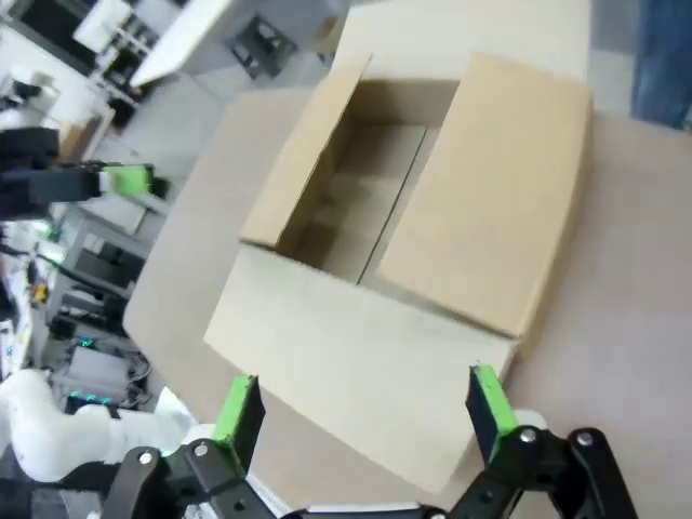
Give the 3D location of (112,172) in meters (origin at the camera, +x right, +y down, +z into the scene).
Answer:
(-0.189, -0.077, 0.271)

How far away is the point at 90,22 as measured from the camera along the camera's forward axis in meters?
2.875

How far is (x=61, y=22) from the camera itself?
329.4 cm

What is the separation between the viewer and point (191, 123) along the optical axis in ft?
9.150

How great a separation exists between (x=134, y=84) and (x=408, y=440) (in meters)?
1.860

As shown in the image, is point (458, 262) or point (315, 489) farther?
point (315, 489)

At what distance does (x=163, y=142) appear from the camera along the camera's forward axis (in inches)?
117.43

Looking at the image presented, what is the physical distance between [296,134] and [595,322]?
0.399 meters

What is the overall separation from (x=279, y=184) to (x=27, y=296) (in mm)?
2131

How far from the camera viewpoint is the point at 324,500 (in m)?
0.408

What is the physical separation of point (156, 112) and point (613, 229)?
4067 millimetres

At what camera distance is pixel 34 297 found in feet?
5.446

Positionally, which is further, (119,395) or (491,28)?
(119,395)

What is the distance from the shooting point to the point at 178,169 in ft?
8.572

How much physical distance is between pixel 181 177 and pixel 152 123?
1.320m

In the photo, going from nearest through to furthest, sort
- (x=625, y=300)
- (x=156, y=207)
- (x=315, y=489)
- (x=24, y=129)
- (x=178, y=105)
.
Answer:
(x=24, y=129), (x=625, y=300), (x=315, y=489), (x=156, y=207), (x=178, y=105)

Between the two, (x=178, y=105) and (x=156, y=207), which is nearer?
(x=156, y=207)

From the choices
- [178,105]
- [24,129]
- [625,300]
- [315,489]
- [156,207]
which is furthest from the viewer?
[178,105]

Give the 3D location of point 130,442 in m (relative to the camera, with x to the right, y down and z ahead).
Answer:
(-0.401, 0.325, 0.597)

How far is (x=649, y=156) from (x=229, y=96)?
2.811m

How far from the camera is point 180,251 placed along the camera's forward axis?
0.729m

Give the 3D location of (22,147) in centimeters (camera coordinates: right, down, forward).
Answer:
(-28.3, -10.4, 24.4)

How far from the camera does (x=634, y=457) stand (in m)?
0.259
